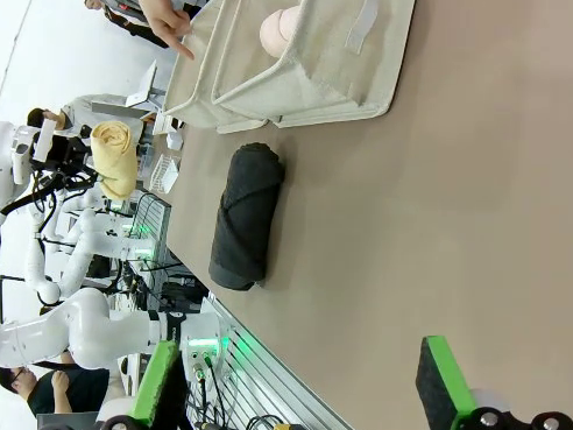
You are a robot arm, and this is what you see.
Relative to the camera, is the point at 188,252 nearer than the point at 224,251? Answer yes or no. No.
How far is the grey towel from me, looking through this camera? Around 0.584 m.
please estimate depth for the point at 387,210 It's 0.412 m away.
